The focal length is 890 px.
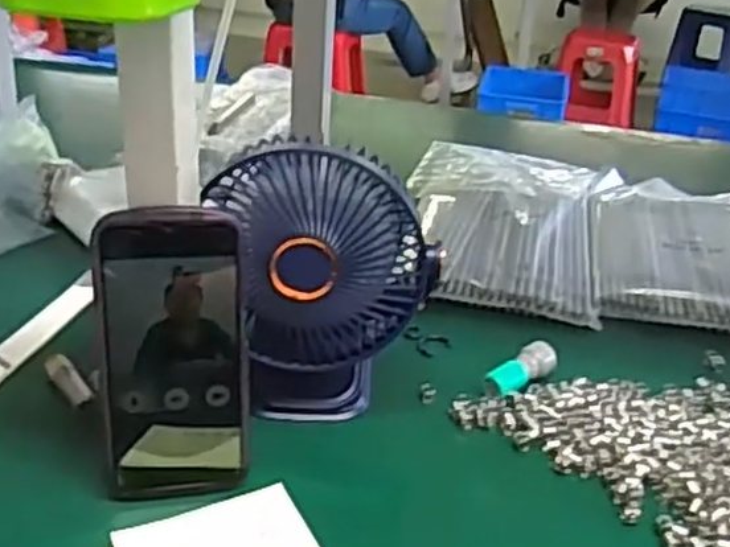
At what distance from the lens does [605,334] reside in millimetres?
718

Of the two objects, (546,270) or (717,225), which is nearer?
(546,270)

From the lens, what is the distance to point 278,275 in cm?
53.5

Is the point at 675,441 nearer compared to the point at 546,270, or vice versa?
the point at 675,441

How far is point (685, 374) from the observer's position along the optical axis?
0.667 m

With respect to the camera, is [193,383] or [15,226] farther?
[15,226]

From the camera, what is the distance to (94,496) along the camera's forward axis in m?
0.529

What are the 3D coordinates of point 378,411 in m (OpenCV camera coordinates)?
(0.010, 0.095, 0.616)

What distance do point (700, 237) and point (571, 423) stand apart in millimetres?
356

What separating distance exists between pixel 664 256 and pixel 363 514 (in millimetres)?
436

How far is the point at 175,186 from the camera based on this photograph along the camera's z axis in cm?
48.1

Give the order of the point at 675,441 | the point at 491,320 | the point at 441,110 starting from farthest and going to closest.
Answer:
the point at 441,110 → the point at 491,320 → the point at 675,441

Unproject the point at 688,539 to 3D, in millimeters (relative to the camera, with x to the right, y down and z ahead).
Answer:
(189, 156, 507)

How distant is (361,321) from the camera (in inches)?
22.24

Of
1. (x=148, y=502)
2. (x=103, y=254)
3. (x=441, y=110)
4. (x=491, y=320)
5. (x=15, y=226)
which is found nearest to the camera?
(x=103, y=254)

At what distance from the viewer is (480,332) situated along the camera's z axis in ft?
2.343

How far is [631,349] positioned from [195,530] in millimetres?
380

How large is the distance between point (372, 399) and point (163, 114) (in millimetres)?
258

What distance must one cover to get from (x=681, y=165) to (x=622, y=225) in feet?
0.940

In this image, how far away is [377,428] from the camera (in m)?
0.601

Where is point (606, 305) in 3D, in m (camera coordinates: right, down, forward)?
(0.209, 0.028, 0.751)

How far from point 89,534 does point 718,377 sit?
457 mm

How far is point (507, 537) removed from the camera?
0.515 meters
